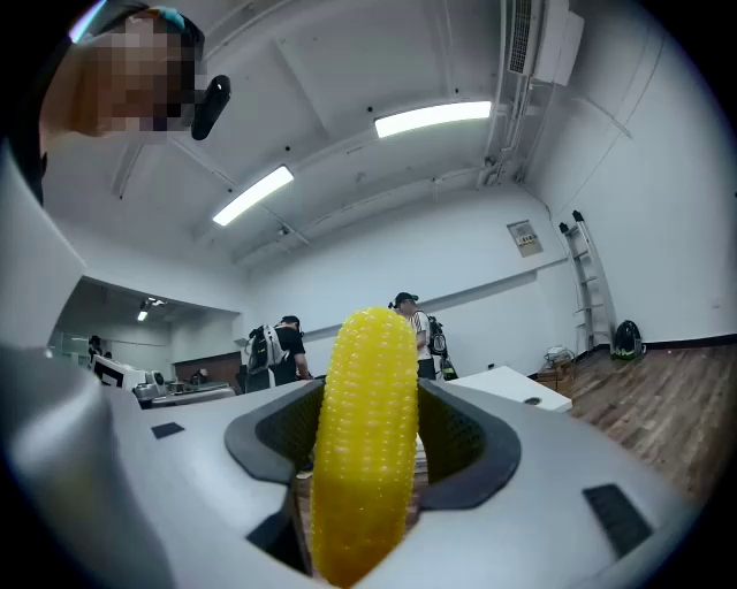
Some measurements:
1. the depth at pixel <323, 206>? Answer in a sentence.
The camera sees pixel <323, 206> at a depth of 2.54 metres.
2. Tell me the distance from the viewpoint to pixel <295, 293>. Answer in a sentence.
The range from the camera to pixel <295, 293> is 2.89 metres.
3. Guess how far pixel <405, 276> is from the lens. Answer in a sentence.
Pixel <405, 276> has a depth from the camera of 2.44 metres.
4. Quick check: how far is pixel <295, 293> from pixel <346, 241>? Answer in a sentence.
The vector from pixel <295, 293> to pixel <346, 241> has a length of 1.26 metres.
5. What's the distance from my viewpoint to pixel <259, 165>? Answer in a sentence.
Pixel <259, 165> lies at roughly 1.65 metres from the camera.
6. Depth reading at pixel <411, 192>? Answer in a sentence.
From the lens, pixel <411, 192> is about 2.42 metres away.
